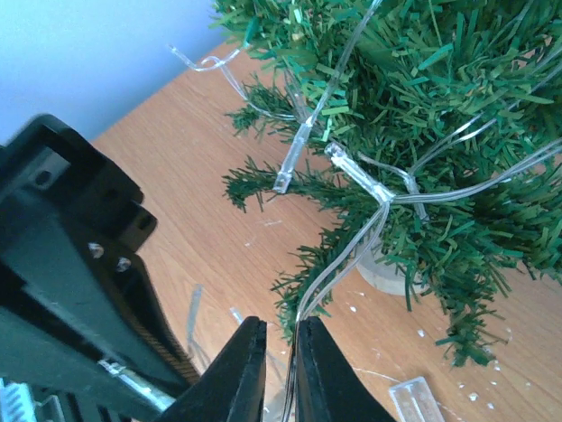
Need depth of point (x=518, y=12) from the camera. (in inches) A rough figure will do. I'd say 4 in.
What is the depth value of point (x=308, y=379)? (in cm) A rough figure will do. About 7 cm from the camera.
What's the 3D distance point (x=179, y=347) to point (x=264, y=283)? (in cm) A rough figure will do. I'd say 28 cm.
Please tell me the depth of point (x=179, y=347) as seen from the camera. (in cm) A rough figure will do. Somewhere near 13 cm.
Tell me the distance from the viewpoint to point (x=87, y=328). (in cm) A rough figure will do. 10 cm, roughly.
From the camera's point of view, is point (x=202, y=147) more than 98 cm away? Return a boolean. False
